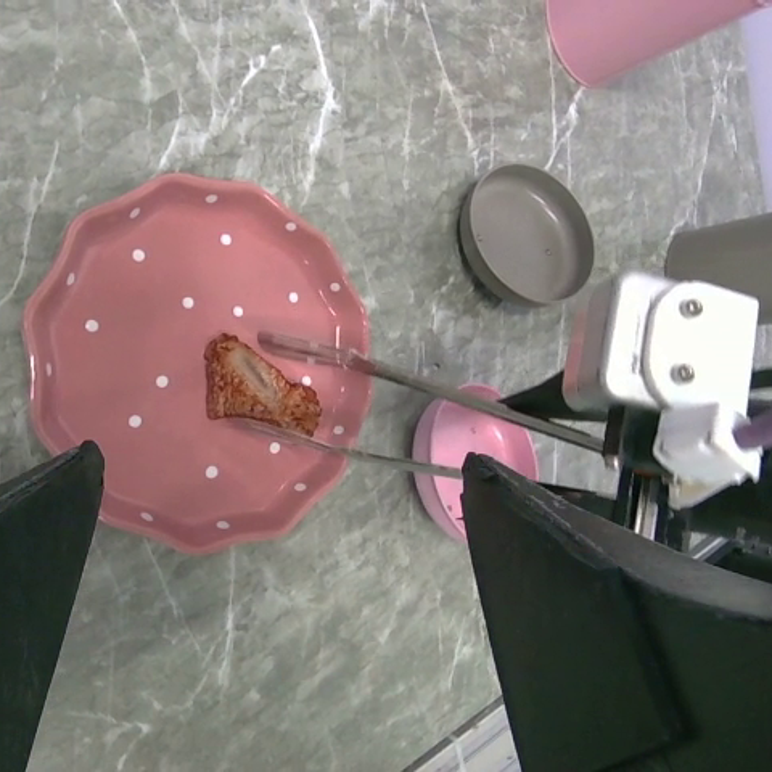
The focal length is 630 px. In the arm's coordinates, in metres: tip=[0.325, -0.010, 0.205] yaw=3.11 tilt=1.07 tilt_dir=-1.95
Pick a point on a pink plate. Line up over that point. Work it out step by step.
Pink plate: at (184, 261)
Where the gripper would land: (87, 453)
Offset right in the image ~ 0.043 m
Offset up in the image ~ 0.102 m
Image right, in the arm's axes = (cos(yaw), sin(yaw)) = (cos(3.11), sin(3.11)) = (-1.000, 0.032)
Image up, in the arm's axes = (-sin(yaw), cos(yaw)) = (-0.032, -1.000)
Move = offset right * image right + offset up * image up = 0.043 * (-1.000, 0.032) + 0.102 * (-0.032, -1.000) = (-0.046, -0.101) m
New position = tip + move = (0.325, -0.010) + (-0.046, -0.101) = (0.279, -0.111) m
Length of the move = sqrt((-0.046)**2 + (-0.101)**2) = 0.111 m
Already lined up (within 0.02 m)? 0.111 >= 0.02, so no
